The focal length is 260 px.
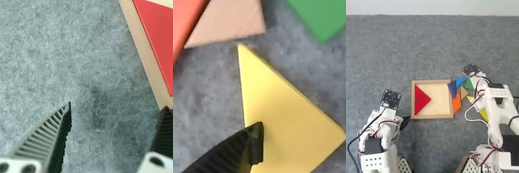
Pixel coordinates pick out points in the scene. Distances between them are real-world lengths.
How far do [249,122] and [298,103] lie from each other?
0.024m

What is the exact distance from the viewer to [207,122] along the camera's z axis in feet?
0.416

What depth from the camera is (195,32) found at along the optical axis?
0.342 feet

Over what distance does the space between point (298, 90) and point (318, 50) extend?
0.066ft

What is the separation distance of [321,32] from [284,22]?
17 mm

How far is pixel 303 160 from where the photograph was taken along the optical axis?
0.399ft

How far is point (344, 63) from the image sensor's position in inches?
4.58

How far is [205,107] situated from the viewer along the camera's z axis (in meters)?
0.124

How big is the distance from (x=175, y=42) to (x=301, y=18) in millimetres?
51

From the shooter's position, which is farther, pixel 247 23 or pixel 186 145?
pixel 186 145

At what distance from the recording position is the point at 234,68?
0.118 meters

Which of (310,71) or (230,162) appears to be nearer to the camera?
(230,162)

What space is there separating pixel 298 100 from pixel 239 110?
0.096 ft

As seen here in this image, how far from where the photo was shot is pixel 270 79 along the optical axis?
0.114 metres

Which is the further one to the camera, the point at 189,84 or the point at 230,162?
the point at 189,84

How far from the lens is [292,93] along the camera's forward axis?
0.372 ft

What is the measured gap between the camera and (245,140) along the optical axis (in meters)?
0.109

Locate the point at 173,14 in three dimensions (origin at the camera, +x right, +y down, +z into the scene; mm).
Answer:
(-33, -28, 102)

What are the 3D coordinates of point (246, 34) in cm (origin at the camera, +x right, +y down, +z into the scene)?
(-0.5, -2.1, 10.3)

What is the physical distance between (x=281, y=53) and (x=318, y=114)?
0.031 m

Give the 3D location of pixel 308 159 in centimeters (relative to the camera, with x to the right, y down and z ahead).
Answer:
(2.3, 3.4, 12.1)
